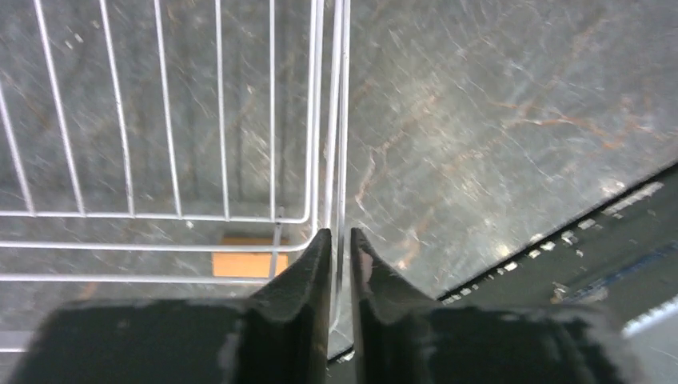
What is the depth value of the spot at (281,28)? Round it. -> 8 inches.
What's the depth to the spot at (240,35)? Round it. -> 8 inches.
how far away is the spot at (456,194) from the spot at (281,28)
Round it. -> 6 inches.
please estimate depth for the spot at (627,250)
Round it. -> 11 inches.
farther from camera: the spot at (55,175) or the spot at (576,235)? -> The spot at (576,235).
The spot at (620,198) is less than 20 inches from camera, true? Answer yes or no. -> Yes.
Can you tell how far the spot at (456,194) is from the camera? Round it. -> 10 inches.
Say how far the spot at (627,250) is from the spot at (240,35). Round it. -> 13 inches.
